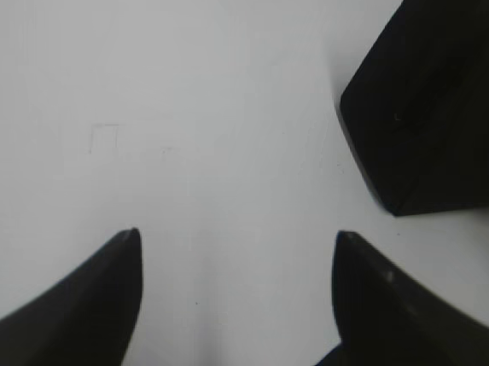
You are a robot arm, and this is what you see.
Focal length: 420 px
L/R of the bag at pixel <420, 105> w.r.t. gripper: right
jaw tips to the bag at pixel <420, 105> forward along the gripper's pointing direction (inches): 8
